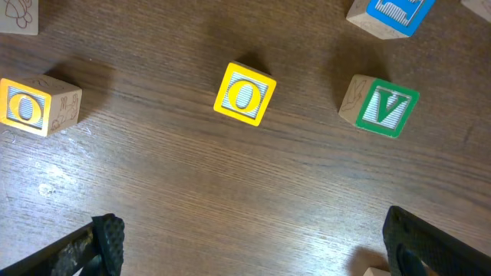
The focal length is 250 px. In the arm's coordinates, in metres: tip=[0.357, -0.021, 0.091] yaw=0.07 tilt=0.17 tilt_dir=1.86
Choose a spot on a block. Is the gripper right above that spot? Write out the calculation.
Block: at (379, 103)
Where the gripper would land: (249, 144)
Offset right in the image ≈ 0.078 m
Offset up in the image ≈ 0.039 m
Image right, in the arm's axes = (cos(yaw), sin(yaw)) = (cos(0.07), sin(0.07)) = (0.998, 0.070)
Image up, in the arm's axes = (-sin(yaw), cos(yaw)) = (-0.070, 0.998)
Move = offset right × image right + offset up × image up = 0.078 × (0.998, 0.070) + 0.039 × (-0.070, 0.998) = (0.075, 0.044) m
New position = tip + move = (0.357, -0.021) + (0.075, 0.044) = (0.432, 0.023) m
Distance to move = √(0.075² + 0.044²) = 0.087 m
Lined up (within 0.02 m)? 0.087 ≥ 0.02, so no
